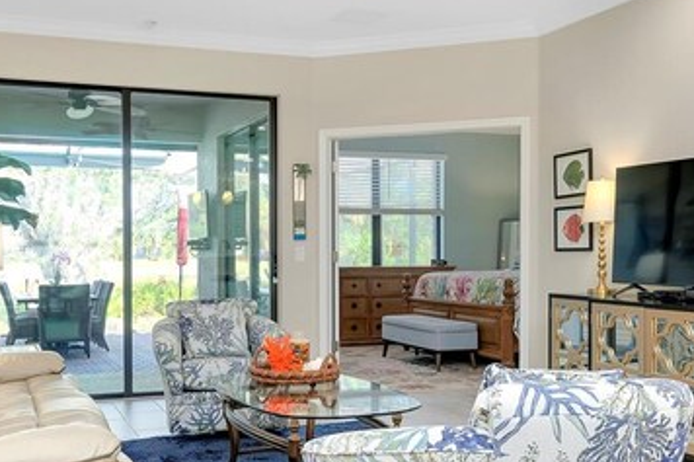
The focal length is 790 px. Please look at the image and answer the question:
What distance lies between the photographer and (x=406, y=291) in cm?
987

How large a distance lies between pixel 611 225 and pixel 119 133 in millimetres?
3676

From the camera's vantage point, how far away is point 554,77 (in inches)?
230

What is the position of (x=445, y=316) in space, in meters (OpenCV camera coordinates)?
(1.04, 0.92, 8.36)

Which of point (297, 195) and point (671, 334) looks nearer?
point (671, 334)

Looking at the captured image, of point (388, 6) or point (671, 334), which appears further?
point (388, 6)

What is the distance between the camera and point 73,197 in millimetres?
5974

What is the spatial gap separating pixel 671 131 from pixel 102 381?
14.5 ft

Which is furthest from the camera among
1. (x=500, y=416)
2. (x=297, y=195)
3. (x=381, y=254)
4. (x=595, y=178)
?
(x=381, y=254)

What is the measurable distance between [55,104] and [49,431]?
4362 mm

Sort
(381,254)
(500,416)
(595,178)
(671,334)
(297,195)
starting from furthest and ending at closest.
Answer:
1. (381,254)
2. (297,195)
3. (595,178)
4. (671,334)
5. (500,416)

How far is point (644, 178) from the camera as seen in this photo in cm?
475

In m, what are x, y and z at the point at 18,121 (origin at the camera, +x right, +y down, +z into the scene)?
(-2.46, -0.81, 5.83)

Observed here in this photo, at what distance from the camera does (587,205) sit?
16.6 ft

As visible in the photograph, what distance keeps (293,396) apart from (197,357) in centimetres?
153

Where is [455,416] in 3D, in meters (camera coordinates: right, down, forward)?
(0.75, 1.29, 5.42)

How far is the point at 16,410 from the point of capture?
125 inches

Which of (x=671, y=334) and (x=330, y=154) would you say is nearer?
(x=671, y=334)

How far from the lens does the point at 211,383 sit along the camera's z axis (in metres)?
4.64

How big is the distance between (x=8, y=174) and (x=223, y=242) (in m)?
1.71

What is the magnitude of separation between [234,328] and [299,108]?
220cm

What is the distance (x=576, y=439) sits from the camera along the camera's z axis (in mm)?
1700

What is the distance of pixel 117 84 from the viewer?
19.6 ft
